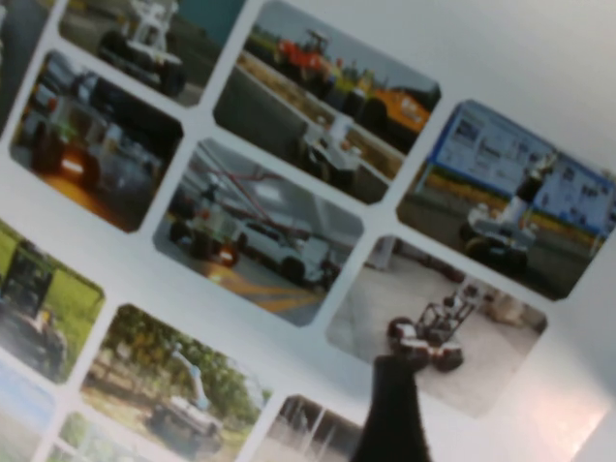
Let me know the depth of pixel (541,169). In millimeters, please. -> 132 millimeters from the camera.
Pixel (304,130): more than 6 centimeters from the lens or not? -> yes
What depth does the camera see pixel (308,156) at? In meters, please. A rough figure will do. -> Its depth is about 0.14 meters.
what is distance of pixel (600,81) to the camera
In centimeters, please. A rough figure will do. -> That's 13 centimeters.
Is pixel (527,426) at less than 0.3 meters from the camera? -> yes
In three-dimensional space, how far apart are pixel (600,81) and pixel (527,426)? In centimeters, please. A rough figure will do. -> My estimate is 8 centimeters.
